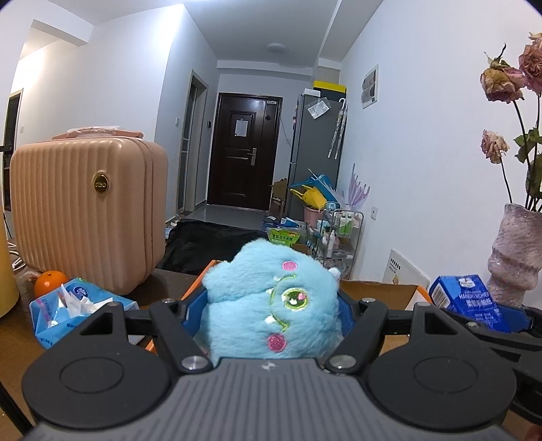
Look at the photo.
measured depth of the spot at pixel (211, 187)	461.5 cm
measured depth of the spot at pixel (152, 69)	206.6 cm
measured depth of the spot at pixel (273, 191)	427.9 cm
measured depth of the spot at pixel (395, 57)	130.2 cm
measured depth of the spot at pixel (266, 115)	423.6 cm
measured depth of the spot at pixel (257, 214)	441.4 cm
